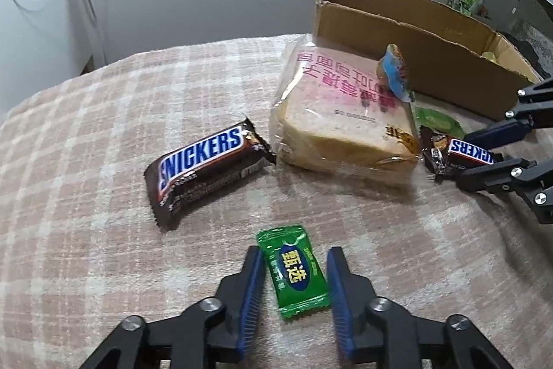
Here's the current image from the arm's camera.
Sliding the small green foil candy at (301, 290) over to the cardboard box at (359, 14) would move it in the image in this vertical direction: up.
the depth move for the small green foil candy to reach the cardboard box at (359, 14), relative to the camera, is farther
